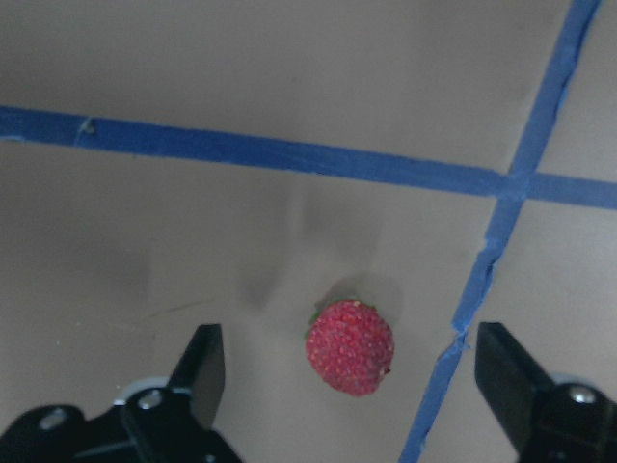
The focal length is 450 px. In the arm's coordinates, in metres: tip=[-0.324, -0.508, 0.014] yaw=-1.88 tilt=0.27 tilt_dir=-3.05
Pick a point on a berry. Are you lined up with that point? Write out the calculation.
Berry: at (350, 346)
Going straight down, the gripper lands at: (348, 339)
Offset right in the image ≈ -0.001 m
Offset up in the image ≈ 0.005 m
Image right, in the arm's axes = (cos(yaw), sin(yaw)) = (cos(-1.88), sin(-1.88)) = (-0.304, -0.953)
Image up, in the arm's axes = (-sin(yaw), cos(yaw)) = (0.953, -0.304)
Move = offset right × image right + offset up × image up = -0.001 × (-0.304, -0.953) + 0.005 × (0.953, -0.304) = (0.005, -0.001) m
Goal = tip + move = (-0.324, -0.508) + (0.005, -0.001) = (-0.319, -0.509) m
Length of the move = √(0.005² + (-0.001)²) = 0.005 m
Lined up (within 0.02 m)? 0.005 < 0.02, so yes
